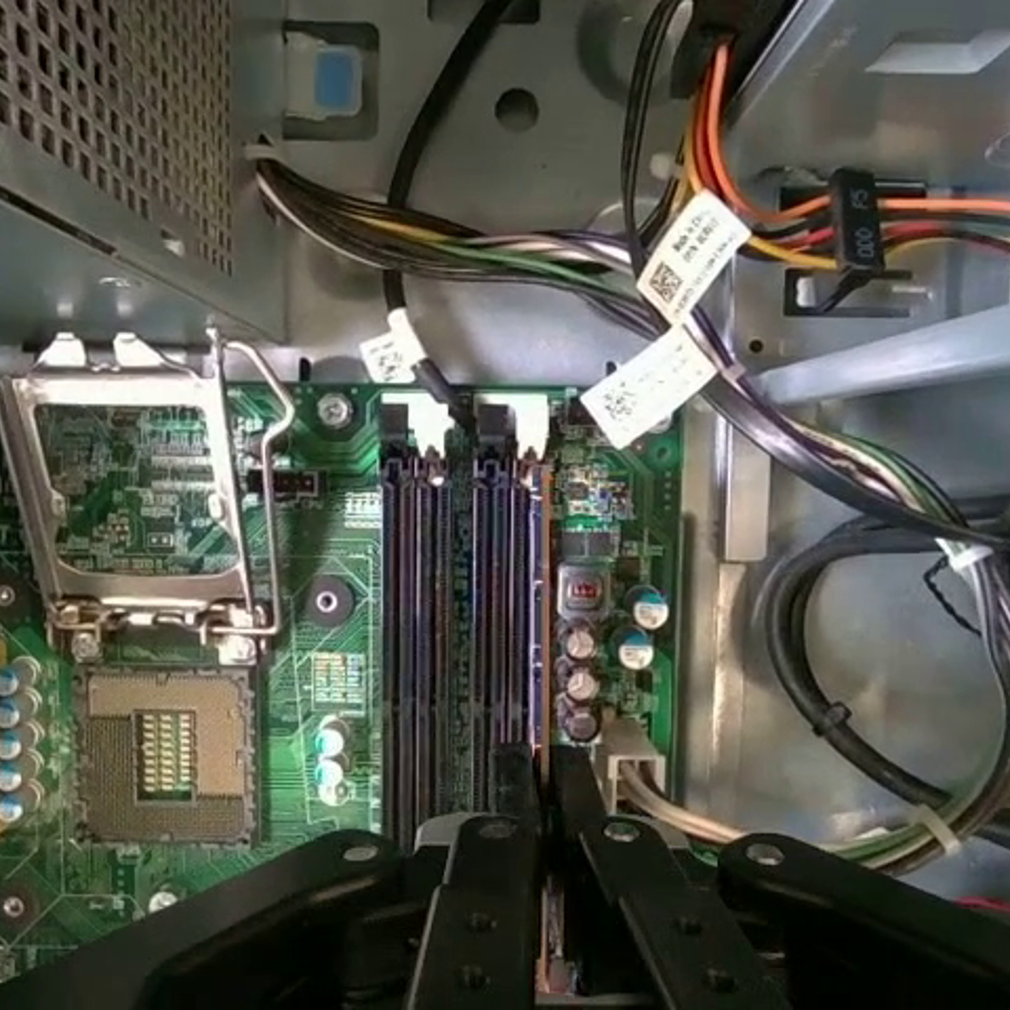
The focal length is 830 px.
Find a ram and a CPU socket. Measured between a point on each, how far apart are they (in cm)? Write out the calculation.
Ram: at (539, 611), depth ≈ 18.4 cm
CPU socket: at (163, 745), depth ≈ 19.4 cm
Offset in the image plane ≈ 9.3 cm
Depth offset = 19.4 - 18.4 = 1.0 cm
Distance = √(offset in the image plane² + depth offset²) = √(9.3² + 1.0²) = 9.4 cm
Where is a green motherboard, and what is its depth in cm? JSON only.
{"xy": [337, 634], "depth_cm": 19.2}
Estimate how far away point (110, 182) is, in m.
0.105
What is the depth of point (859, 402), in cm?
19.6
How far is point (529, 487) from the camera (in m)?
0.181
